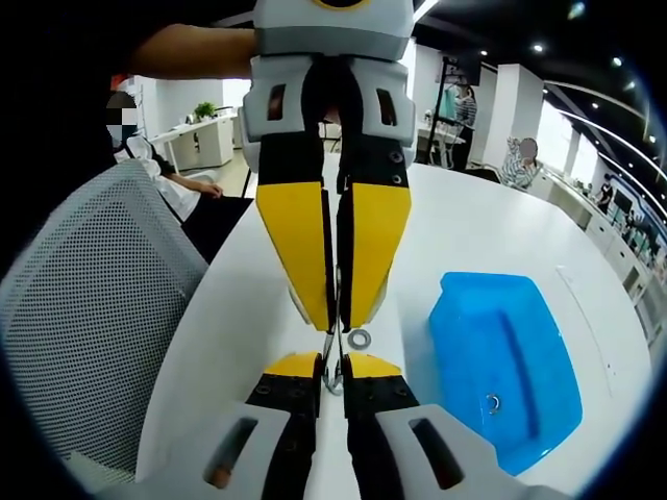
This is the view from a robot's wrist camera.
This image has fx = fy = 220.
The container at <500, 359> has a depth from the camera of 147 millimeters.
Measured from the camera, pixel <461, 131> is 1691 millimeters away.
Judging by eye, pixel <463, 344> is 122 millimeters from the camera.
From the lens, pixel <405, 143> is about 75 millimeters away.
